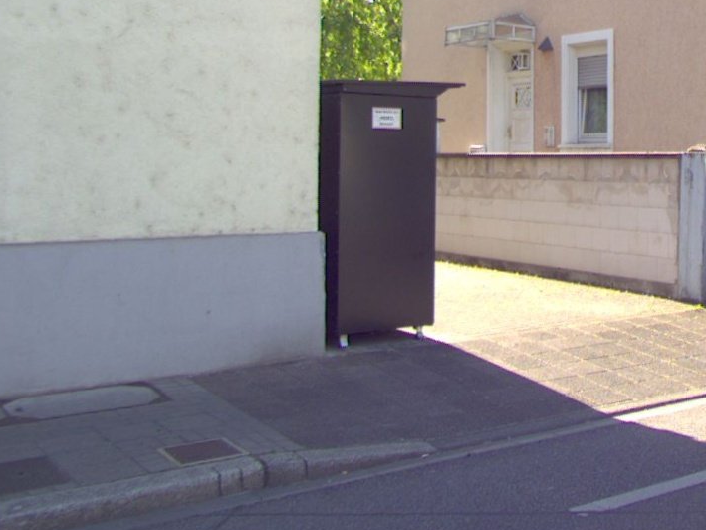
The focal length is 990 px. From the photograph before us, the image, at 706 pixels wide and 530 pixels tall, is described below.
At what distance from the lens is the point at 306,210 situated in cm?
739

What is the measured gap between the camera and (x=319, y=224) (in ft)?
25.6

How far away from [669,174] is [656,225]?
56 cm

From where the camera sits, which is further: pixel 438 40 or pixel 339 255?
pixel 438 40

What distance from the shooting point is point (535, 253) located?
11837mm

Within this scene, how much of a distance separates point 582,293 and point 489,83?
9107mm

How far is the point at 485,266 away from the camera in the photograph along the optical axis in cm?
1240

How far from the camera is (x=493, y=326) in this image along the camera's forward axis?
27.3 ft

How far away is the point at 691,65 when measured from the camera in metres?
13.7

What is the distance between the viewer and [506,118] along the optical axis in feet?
60.0

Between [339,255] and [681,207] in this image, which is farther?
[681,207]

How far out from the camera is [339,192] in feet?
25.0

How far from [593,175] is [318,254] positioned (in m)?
4.57

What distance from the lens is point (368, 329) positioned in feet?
27.2

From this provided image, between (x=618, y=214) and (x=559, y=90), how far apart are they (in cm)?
645

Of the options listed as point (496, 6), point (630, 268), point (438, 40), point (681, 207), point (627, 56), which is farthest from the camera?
point (438, 40)

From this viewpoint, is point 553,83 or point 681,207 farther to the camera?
point 553,83

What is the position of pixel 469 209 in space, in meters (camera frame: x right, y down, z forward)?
(1.53, -0.69, 13.08)

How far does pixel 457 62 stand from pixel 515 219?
7.70m

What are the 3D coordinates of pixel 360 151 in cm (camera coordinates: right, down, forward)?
(6, -81, 750)

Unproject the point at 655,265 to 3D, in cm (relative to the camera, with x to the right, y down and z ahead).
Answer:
(313, 3, 1004)

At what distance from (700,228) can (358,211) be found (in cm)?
382

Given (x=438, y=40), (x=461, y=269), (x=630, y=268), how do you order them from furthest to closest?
1. (x=438, y=40)
2. (x=461, y=269)
3. (x=630, y=268)
